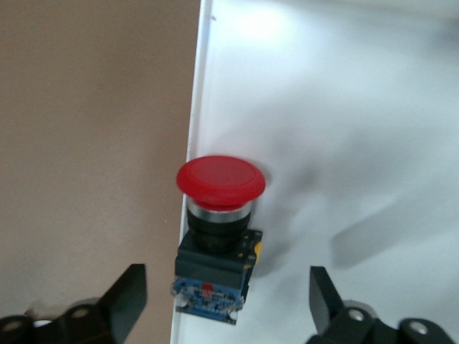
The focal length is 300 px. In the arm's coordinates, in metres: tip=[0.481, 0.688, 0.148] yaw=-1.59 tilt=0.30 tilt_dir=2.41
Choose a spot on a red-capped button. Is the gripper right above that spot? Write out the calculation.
Red-capped button: pixel (219, 235)
Going straight down, the gripper lands at: (247, 229)
Error right in the picture ≈ -0.014 m
Error up in the picture ≈ 0.005 m
Picture right, in the arm's axes = (cos(yaw), sin(yaw)) = (cos(-1.59), sin(-1.59)) = (-0.019, -1.000)
Picture up, in the arm's axes = (-sin(yaw), cos(yaw)) = (1.000, -0.019)
Move = error right × picture right + error up × picture up = -0.014 × (-0.019, -1.000) + 0.005 × (1.000, -0.019) = (0.005, 0.014) m
Target = tip + move = (0.481, 0.688) + (0.005, 0.014) = (0.486, 0.702) m
Length of the move = √(0.005² + 0.014²) = 0.015 m
Lined up (within 0.02 m)? 0.015 < 0.02, so yes
